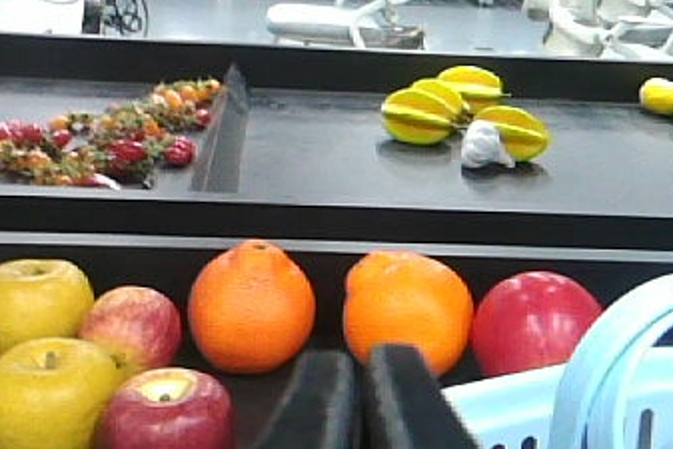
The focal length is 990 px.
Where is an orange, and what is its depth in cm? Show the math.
Pixel: (406, 298)
Edges: (346, 300), (470, 320)
Size in the image = √((470 - 346)² + (320 - 300)²) = 126 px
True size ≈ 8.8 cm
Depth = focal length · true size / size in the image = 990 · 8.8 / 126 = 69.1 cm
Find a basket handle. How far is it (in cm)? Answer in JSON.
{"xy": [636, 320], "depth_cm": 27.6}
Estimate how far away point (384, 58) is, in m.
1.511
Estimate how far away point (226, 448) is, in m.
0.550
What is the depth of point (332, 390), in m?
0.105
